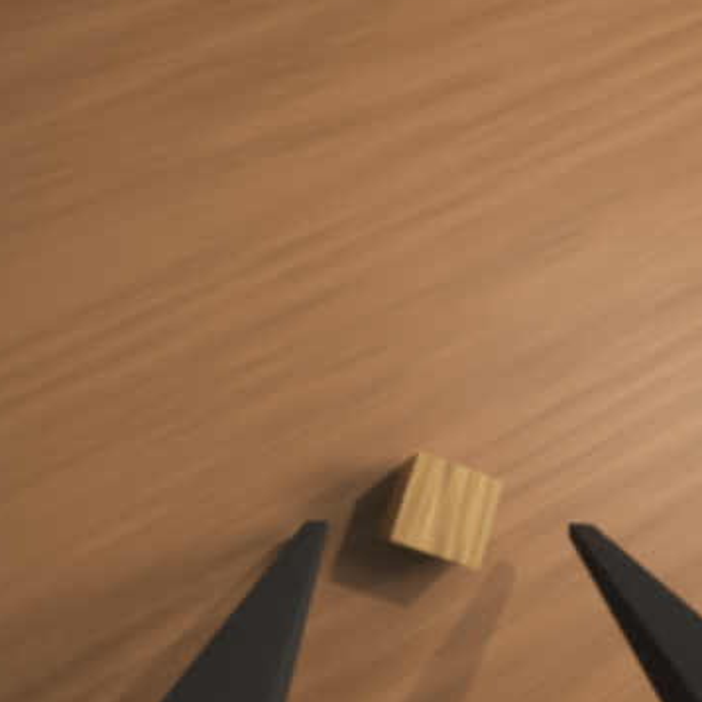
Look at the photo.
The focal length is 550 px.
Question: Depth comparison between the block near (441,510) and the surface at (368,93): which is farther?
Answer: Probably the surface at (368,93).

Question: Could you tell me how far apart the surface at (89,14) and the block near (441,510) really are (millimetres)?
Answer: Best guess: 190 millimetres.

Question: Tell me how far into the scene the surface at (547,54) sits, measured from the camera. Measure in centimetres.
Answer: 20.7 centimetres or so.

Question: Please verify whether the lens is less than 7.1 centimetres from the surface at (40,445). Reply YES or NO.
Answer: NO

